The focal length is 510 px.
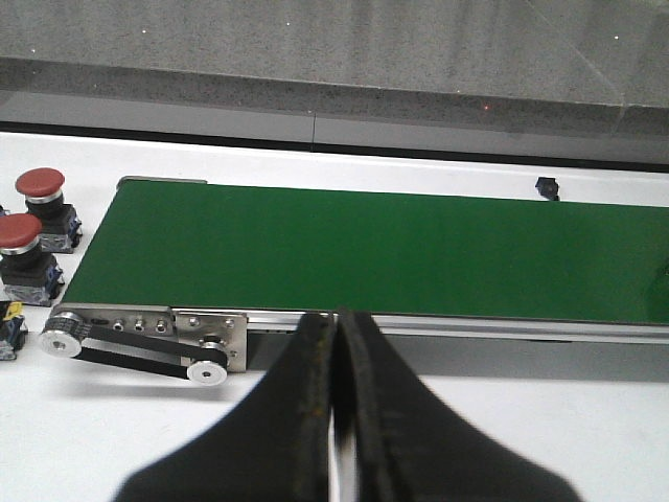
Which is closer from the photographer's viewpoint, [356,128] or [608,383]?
[608,383]

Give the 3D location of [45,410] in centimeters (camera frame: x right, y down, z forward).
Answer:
(-20.4, 12.8, 36.4)

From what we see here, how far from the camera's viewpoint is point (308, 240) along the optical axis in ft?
1.390

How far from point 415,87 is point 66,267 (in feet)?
1.374

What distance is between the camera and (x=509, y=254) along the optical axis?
0.429 metres

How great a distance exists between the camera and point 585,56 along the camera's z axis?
0.746 metres

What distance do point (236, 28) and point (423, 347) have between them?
1.669ft

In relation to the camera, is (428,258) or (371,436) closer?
(371,436)

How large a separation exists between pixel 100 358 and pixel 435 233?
0.276 m

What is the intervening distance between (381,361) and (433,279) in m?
0.314

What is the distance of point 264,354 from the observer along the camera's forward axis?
1.367 ft

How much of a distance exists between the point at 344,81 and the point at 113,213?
30.7cm

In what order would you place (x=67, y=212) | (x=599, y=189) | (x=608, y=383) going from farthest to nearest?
(x=599, y=189)
(x=67, y=212)
(x=608, y=383)

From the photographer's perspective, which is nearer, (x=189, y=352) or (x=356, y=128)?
(x=189, y=352)

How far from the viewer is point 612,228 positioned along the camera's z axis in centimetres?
46.8

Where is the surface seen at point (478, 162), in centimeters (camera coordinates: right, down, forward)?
(18.5, -8.4, 66.5)

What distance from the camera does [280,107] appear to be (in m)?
0.616

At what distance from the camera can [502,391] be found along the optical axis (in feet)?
1.340

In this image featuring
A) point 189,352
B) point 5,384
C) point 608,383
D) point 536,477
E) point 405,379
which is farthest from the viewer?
point 608,383

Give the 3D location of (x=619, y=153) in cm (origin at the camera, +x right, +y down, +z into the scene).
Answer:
(36.5, -9.6, 66.4)

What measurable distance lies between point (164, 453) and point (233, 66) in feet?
1.410

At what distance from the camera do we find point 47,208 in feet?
1.486

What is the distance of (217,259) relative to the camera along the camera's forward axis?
0.397 metres
